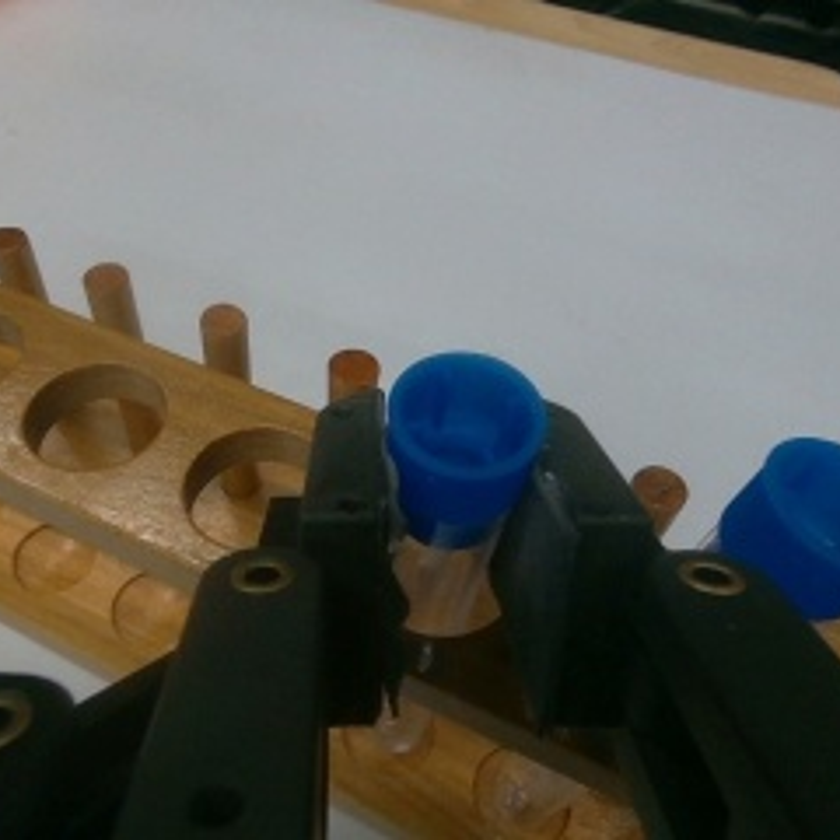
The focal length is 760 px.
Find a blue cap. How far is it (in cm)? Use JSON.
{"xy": [467, 414], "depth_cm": 9.4}
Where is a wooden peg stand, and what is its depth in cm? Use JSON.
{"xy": [64, 526], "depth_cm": 11.9}
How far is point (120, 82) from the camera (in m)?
0.362
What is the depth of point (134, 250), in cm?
28.4
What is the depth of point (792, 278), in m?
0.290
